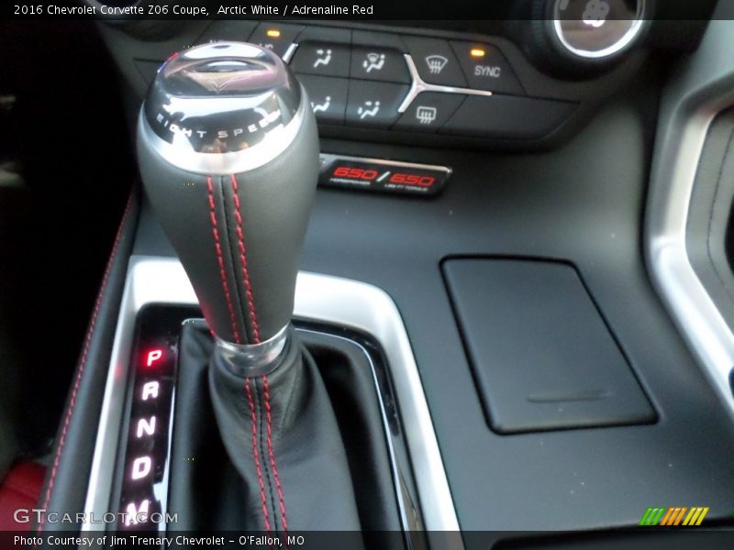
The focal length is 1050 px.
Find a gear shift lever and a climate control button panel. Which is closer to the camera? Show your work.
Gear shift lever: pixel (244, 295), depth ≈ 33.8 cm
Climate control button panel: pixel (406, 82), depth ≈ 46.1 cm
Compare the depths: 33.8 < 46.1
Answer: gear shift lever
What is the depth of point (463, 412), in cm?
42.8
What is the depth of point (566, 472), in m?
0.41
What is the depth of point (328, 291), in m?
0.46
